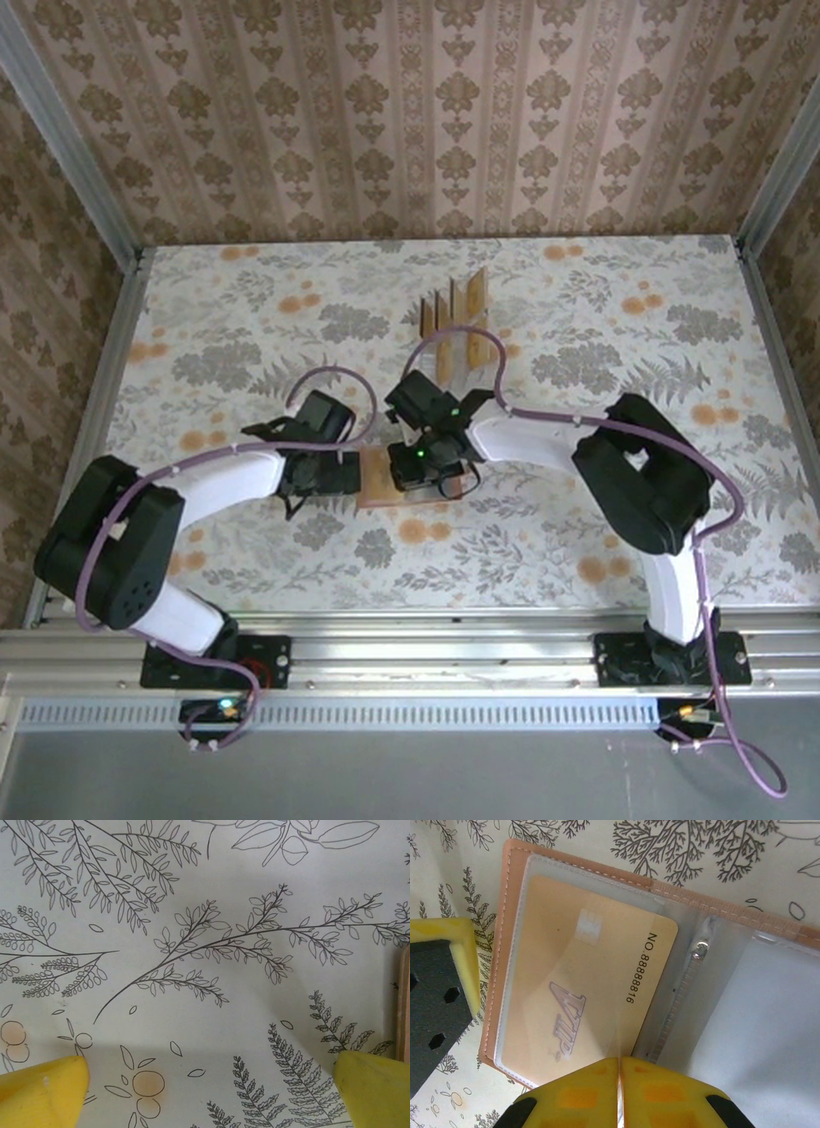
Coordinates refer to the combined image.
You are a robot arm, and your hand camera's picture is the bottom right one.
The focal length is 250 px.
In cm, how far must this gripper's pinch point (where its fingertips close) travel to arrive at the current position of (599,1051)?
1.3

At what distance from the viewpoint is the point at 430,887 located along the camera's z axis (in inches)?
4.81

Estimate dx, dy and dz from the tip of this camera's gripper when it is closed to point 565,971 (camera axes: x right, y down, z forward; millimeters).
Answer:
(-21, -36, 6)

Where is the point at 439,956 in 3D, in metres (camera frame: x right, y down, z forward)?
(-0.056, -0.005, 0.078)

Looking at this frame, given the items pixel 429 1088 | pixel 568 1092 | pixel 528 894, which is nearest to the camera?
pixel 568 1092

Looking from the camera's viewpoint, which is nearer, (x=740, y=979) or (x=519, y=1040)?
(x=740, y=979)

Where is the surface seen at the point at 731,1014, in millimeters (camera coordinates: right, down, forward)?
(38, 14, 82)

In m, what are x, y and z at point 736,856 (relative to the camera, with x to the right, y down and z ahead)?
(0.035, -0.034, 0.073)

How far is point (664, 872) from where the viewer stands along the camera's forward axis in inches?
3.19

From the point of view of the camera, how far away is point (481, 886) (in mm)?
110

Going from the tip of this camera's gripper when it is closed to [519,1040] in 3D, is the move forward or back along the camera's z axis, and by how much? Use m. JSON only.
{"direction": "forward", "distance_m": 0.023}

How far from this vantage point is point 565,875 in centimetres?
9.2

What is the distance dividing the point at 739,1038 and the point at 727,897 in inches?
1.80

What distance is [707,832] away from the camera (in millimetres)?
74

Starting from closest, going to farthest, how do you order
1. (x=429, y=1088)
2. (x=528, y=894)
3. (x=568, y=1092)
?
(x=568, y=1092) → (x=528, y=894) → (x=429, y=1088)

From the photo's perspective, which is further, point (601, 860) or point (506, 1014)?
point (506, 1014)

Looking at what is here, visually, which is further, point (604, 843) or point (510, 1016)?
point (510, 1016)

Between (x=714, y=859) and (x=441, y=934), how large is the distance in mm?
93

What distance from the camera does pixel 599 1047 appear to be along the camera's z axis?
0.101 m

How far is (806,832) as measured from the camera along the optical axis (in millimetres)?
66

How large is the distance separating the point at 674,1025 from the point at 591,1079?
0.116ft

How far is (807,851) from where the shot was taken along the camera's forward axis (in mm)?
67

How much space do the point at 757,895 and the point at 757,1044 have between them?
0.153 ft

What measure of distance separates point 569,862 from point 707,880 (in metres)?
0.050

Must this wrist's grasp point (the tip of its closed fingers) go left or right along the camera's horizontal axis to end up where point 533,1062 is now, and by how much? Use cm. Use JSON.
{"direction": "left", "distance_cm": 4.0}

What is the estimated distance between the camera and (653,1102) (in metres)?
0.061

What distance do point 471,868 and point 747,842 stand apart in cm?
11.0
